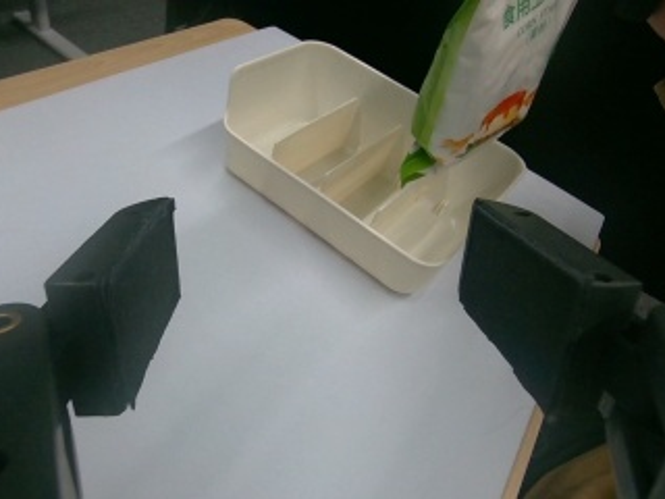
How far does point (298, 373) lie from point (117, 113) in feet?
1.028

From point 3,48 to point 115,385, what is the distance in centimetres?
193.7

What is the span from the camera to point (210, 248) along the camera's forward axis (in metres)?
0.349

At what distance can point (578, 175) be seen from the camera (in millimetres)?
731

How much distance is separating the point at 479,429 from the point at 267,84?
332 mm

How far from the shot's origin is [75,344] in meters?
0.066

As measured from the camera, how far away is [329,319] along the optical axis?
0.338m

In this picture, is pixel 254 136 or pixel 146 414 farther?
pixel 254 136

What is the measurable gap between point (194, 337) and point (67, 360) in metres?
0.238

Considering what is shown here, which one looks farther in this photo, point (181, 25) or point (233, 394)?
point (181, 25)

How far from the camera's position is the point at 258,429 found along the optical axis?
26.9 centimetres

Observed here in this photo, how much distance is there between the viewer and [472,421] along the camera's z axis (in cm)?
31.8

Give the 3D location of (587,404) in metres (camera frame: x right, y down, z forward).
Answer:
(0.042, 0.026, 0.079)

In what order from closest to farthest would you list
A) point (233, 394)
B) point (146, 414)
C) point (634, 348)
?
point (634, 348)
point (146, 414)
point (233, 394)

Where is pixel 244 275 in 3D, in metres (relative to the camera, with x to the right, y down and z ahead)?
(-0.068, 0.020, 0.342)

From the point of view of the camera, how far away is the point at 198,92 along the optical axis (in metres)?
0.486

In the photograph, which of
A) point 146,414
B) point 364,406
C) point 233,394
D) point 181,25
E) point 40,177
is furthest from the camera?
point 181,25

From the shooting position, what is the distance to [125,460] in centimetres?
23.5

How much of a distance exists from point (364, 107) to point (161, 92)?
21.9cm

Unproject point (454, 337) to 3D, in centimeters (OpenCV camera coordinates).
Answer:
(9.4, 6.9, 36.2)

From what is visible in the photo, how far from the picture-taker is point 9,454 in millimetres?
43

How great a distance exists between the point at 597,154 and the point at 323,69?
0.476 metres

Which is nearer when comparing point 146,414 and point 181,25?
point 146,414
